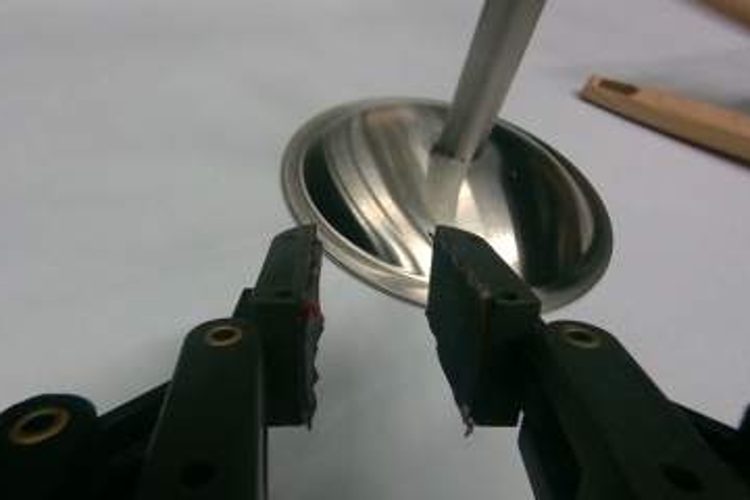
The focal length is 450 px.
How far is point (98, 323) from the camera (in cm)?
13.8
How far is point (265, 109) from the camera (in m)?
0.235
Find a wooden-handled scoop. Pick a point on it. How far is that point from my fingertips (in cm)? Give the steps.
Where the fingertips would meet: at (373, 258), depth: about 11.2 cm
Wooden-handled scoop: at (730, 132), depth: about 24.9 cm
Ahead = object depth - fingertip depth = 24.9 - 11.2 = 13.7 cm
Right of the fingertips: about 21.0 cm
Down from the fingertips: about -6.8 cm
Distance = sqrt(ahead^2 + right^2 + down^2) = sqrt(13.7^2 + 21.0^2 + (-6.8)^2) = 26.0 cm
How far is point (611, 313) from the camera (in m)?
0.166
